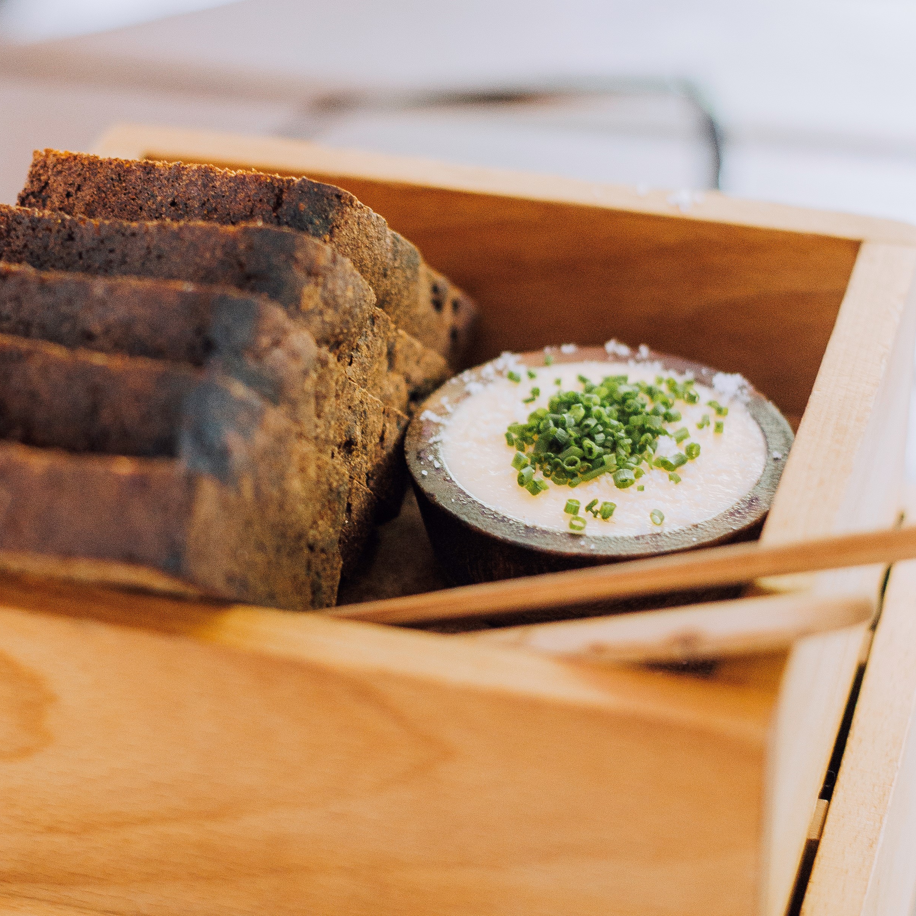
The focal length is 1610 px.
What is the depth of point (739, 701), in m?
0.254
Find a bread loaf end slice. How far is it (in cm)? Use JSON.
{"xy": [76, 505], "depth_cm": 25.8}
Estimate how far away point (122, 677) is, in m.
0.272
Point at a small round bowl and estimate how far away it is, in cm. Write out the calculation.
Pixel: (558, 550)
Endpoints: (421, 509), (781, 471)
Size in pixels = sqrt((781 - 421)^2 + (509 - 471)^2) = 362 px
Actual size ≈ 7.2 cm
Depth = focal length * actual size / size in pixels = 1610 * 7.2 / 362 = 32.0 cm
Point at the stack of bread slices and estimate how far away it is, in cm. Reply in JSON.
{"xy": [146, 387], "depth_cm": 26.8}
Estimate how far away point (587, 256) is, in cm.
38.6
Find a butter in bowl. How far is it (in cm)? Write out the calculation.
Pixel: (591, 459)
Endpoints: (412, 476), (792, 443)
Size in pixels = sqrt((792 - 412)^2 + (476 - 443)^2) = 381 px
Actual size ≈ 7.8 cm
Depth = focal length * actual size / size in pixels = 1610 * 7.8 / 381 = 33.0 cm
